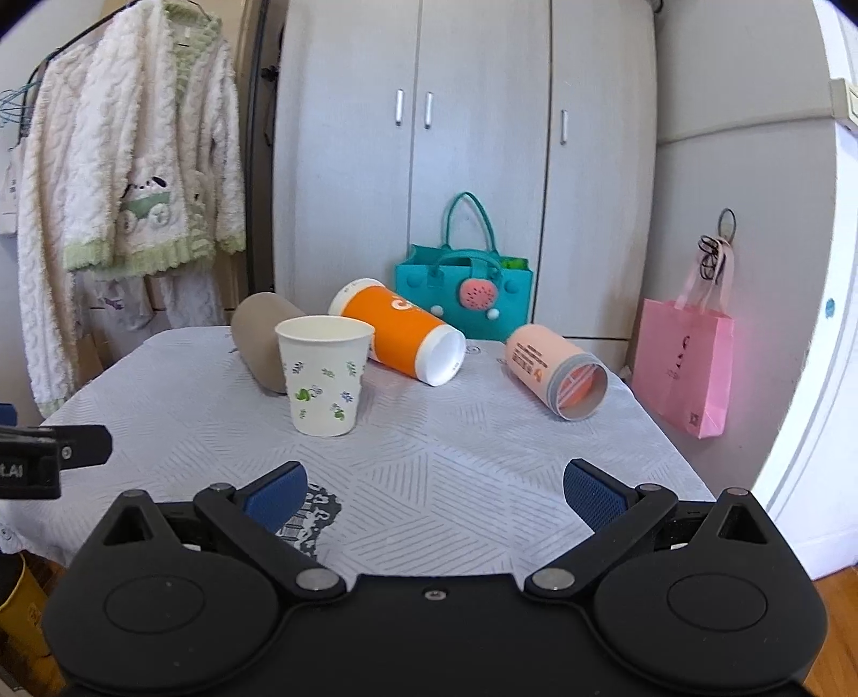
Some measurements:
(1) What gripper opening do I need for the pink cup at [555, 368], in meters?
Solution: 0.06 m
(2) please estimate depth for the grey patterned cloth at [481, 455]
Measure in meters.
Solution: 0.29 m
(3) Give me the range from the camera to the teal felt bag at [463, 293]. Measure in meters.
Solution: 0.81 m
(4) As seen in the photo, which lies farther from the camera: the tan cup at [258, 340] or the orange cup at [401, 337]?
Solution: The orange cup
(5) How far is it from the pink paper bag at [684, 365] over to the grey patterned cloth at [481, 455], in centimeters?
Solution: 73 cm
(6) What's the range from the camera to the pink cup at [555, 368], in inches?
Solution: 13 in
